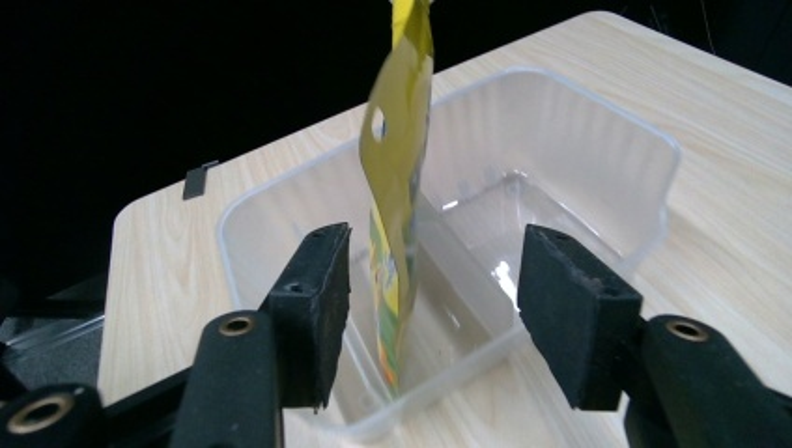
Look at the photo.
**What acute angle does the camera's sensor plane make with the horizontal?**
42°

